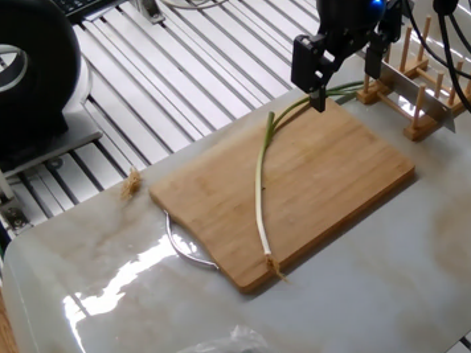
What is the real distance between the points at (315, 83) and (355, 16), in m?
0.093
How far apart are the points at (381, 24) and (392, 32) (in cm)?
1.8
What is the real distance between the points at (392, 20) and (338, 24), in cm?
9.1
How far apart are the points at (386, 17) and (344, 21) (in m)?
0.101
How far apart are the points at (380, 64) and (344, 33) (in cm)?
9.6
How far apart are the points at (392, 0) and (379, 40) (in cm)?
4.5
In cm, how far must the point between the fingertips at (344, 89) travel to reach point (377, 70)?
4.7
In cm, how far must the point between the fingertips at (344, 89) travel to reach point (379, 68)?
4.9
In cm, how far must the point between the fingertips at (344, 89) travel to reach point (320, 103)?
5.0
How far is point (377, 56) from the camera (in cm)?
73.0
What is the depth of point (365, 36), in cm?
68.2
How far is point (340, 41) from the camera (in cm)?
66.0
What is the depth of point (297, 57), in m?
0.654
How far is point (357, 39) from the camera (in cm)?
67.8
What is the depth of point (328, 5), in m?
0.620
